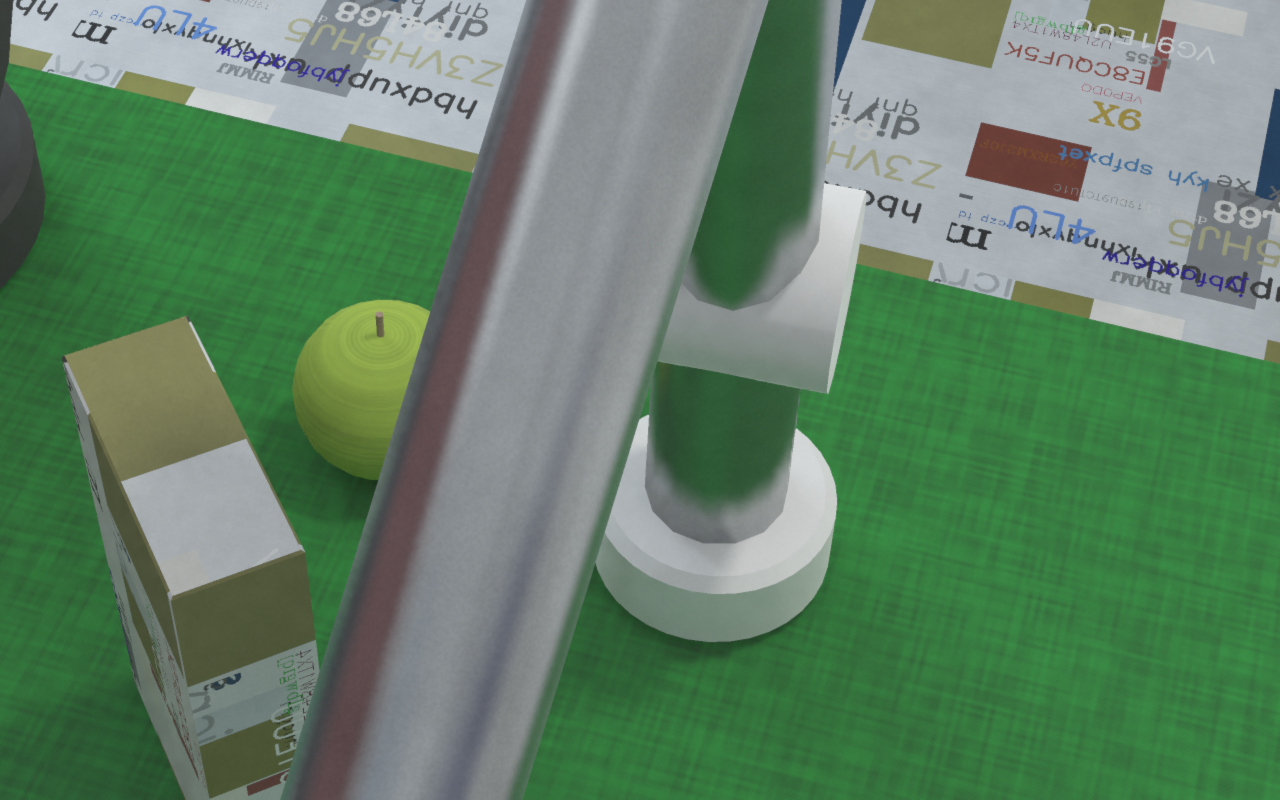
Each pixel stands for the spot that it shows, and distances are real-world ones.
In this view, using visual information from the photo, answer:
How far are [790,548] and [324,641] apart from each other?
154 millimetres

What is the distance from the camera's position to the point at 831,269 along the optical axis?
688mm

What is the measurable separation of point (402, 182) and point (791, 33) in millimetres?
378

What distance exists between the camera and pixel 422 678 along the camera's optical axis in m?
0.466

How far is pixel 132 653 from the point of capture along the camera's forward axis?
2.489 feet

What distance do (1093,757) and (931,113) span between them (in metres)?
1.149

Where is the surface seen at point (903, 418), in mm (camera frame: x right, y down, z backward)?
(93, 7, -867)

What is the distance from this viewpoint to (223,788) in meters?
0.686

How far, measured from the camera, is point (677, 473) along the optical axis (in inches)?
30.09

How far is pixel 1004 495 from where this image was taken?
0.846 metres

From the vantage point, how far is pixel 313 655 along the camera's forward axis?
2.161 ft

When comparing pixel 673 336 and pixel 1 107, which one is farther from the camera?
pixel 1 107

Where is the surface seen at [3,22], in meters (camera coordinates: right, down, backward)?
(-0.225, -0.133, -0.868)

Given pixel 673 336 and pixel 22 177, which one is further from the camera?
pixel 22 177

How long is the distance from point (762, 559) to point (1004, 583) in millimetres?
93

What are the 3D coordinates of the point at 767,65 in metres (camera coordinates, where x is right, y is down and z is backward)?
(0.030, -0.080, -0.585)

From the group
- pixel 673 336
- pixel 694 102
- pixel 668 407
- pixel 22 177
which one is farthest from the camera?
pixel 22 177

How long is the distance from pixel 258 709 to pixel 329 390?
0.536ft

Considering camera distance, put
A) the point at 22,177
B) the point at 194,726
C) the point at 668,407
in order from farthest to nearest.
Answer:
1. the point at 22,177
2. the point at 668,407
3. the point at 194,726

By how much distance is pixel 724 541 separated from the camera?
0.785 m

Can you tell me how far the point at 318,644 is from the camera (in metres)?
0.797

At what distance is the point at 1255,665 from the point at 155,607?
0.366m

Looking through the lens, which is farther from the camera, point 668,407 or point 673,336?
point 668,407
